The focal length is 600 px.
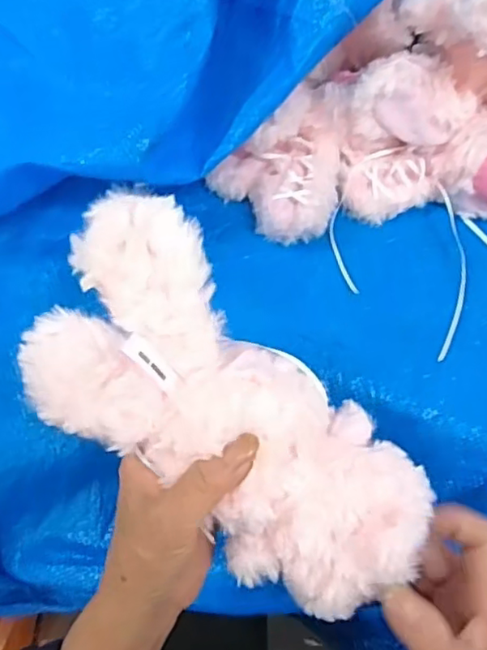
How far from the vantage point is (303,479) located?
28.1 centimetres

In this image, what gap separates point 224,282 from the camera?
1.455 ft

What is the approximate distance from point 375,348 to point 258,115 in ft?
0.60

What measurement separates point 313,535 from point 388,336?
0.19 metres

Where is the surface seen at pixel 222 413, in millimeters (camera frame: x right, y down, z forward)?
(-11, 44, 279)

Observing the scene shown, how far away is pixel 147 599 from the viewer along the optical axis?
0.28 m

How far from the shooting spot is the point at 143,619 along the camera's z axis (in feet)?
0.92

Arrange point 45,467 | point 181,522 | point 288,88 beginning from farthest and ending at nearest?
point 288,88
point 45,467
point 181,522

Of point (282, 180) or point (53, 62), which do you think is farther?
point (282, 180)

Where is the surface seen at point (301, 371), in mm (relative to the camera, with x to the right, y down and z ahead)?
(29, 26, 307)

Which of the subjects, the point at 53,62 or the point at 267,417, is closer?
the point at 267,417

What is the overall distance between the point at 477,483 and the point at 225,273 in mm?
227

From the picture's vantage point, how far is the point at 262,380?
288mm

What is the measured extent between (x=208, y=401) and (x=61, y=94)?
258 millimetres

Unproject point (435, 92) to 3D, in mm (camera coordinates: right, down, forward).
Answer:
(133, -156, 453)

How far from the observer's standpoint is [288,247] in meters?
0.47

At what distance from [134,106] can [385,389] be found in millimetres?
250

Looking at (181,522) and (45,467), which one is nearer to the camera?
(181,522)

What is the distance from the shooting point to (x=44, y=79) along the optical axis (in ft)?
1.40

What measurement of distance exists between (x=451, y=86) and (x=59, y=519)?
0.42 m

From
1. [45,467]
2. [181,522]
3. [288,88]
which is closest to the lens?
[181,522]

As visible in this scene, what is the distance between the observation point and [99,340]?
316 mm

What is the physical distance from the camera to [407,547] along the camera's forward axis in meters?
0.26
